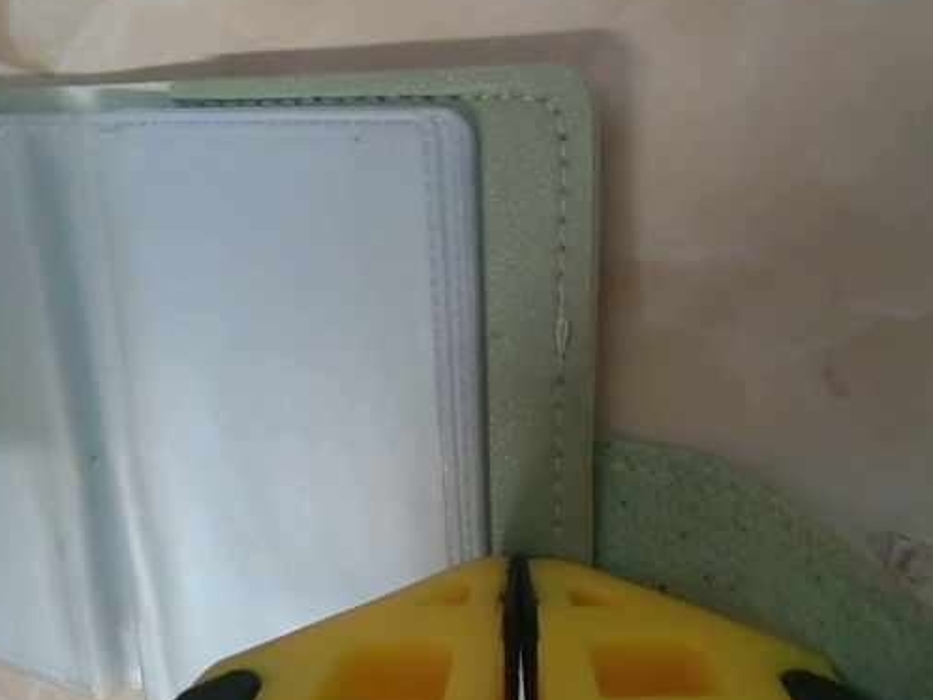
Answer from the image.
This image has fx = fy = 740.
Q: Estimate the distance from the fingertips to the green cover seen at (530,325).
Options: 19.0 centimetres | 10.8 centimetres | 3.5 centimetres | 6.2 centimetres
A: 3.5 centimetres
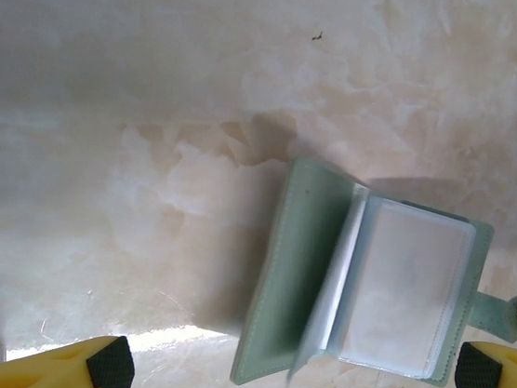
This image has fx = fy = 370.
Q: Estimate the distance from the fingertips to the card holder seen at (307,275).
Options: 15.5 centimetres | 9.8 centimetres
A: 9.8 centimetres
